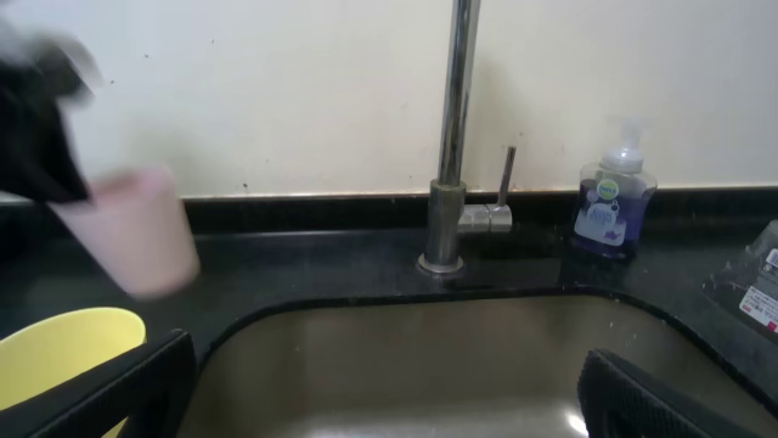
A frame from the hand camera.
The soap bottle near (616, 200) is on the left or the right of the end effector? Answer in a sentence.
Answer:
The side of the gripper that the soap bottle near (616, 200) is on is the right.
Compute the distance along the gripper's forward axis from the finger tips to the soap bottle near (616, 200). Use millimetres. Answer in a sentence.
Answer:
In the pointing direction, the distance still to close between the jaws and the soap bottle near (616, 200) is 343 millimetres.
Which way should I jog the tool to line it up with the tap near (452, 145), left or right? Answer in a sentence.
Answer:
Relative to the end effector, the tap near (452, 145) falls on the right.
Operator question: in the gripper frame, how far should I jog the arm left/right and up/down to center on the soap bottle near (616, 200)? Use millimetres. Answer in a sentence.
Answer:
The alignment correction needed for the soap bottle near (616, 200) in the tool frame is 256 millimetres right and 118 millimetres down.
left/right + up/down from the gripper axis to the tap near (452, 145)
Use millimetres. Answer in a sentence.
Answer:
The in-plane displacement from the gripper axis to the tap near (452, 145) amounts to 57 millimetres right and 43 millimetres down.
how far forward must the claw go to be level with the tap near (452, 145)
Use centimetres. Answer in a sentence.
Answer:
Moving straight along its axis, the tool tip reaches the level of the tap near (452, 145) after 30.4 centimetres.
